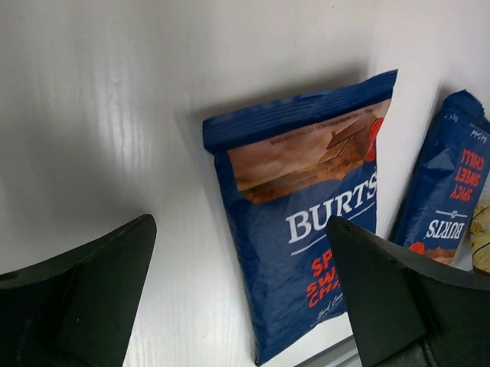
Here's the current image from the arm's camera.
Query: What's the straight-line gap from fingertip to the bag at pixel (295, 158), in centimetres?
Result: roughly 4.6 cm
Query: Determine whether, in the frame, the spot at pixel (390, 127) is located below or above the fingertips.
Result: above
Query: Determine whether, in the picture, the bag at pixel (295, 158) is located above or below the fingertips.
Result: above
